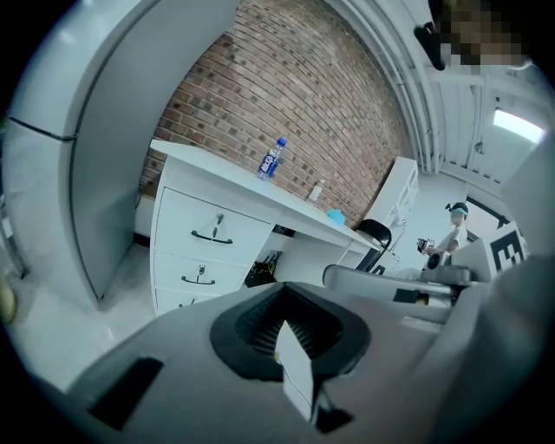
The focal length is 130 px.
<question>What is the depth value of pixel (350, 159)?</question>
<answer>106.1 centimetres</answer>
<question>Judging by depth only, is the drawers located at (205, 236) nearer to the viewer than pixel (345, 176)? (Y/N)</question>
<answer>Y</answer>
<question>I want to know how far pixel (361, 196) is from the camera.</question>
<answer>135.9 centimetres</answer>
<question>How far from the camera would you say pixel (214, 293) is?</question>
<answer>40.9 centimetres</answer>
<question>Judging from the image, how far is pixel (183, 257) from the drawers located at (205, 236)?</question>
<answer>10.0 centimetres</answer>
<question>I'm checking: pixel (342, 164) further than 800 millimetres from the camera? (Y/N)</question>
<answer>Y</answer>
